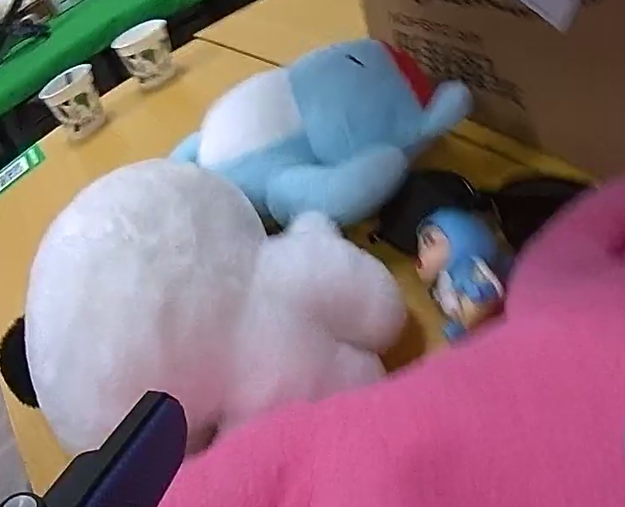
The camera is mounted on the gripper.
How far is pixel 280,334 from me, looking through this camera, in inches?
About 8.9 inches.
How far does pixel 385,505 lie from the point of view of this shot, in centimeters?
Roughly 14.5 centimeters.
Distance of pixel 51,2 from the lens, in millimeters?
Somewhere near 1204 millimeters.
